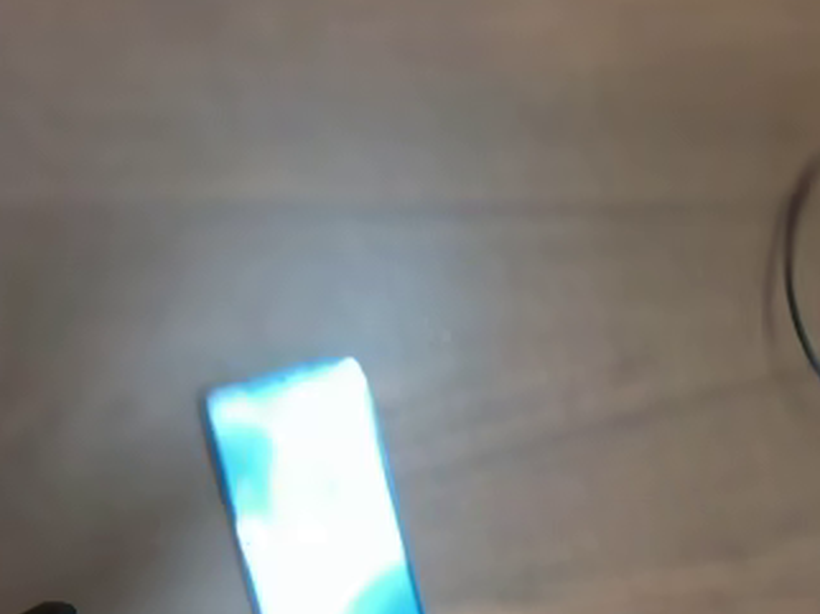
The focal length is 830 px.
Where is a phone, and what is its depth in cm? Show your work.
Location: (301, 470)
Edges: (242, 560), (395, 522)
Apparent size = sqrt((395 - 242)**2 + (560 - 522)**2) = 158 px
True size ~ 7.3 cm
Distance = focal length * true size / apparent size = 830 * 7.3 / 158 = 38.3 cm
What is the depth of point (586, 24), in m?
0.482
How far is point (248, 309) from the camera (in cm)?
39.7
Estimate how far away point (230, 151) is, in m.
0.402
